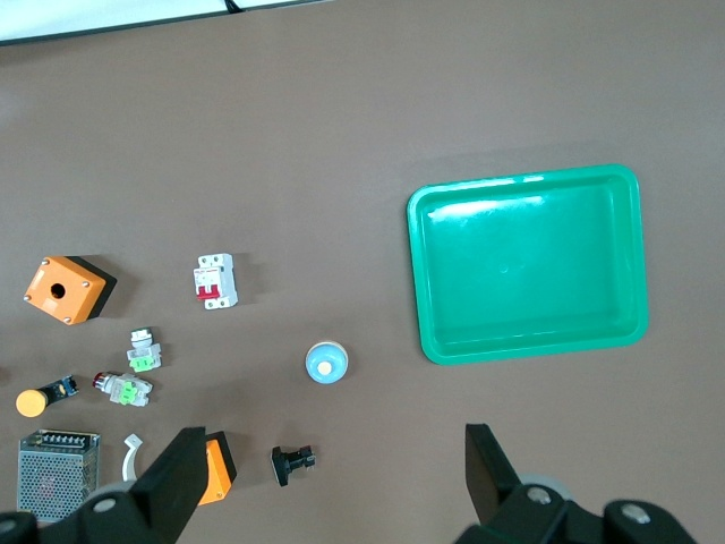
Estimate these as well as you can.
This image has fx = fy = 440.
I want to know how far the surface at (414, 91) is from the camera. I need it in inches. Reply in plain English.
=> Seen from the camera, the surface at (414, 91) lies at a depth of 25.5 in.
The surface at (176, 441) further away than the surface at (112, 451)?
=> No.
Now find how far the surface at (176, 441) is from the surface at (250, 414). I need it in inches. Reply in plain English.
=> The vector from the surface at (250, 414) to the surface at (176, 441) has a length of 23.2 in.
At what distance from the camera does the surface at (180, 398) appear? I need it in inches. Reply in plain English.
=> As far as I can tell, the surface at (180, 398) is 27.1 in from the camera.
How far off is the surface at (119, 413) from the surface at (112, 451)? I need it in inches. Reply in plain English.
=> The 3D distance between the surface at (112, 451) and the surface at (119, 413) comes to 2.6 in.
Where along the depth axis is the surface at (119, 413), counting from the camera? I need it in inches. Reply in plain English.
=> Relative to the camera, the surface at (119, 413) sits at a depth of 27.2 in.
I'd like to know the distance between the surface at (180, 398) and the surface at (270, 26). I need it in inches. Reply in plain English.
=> The distance of the surface at (180, 398) from the surface at (270, 26) is about 23.0 in.
